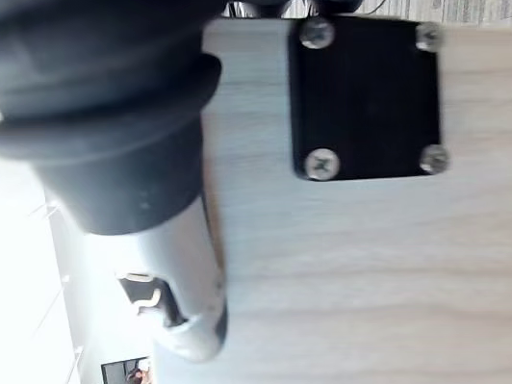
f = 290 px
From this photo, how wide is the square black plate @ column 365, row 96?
Approximately 4.3 centimeters
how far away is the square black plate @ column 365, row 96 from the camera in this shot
Approximately 7.7 centimeters
